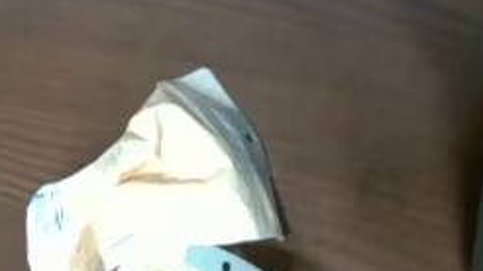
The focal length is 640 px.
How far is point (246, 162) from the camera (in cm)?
43.5
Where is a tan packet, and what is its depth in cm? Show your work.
Location: (177, 189)
Opposite edges: (27, 249), (259, 142)
Size in the image = √((259 - 27)² + (249 - 142)²) = 255 px
Real size ≈ 17.7 cm
Depth = focal length × real size / size in the image = 640 × 17.7 / 255 = 44.4 cm
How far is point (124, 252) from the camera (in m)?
0.446
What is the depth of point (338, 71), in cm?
48.8
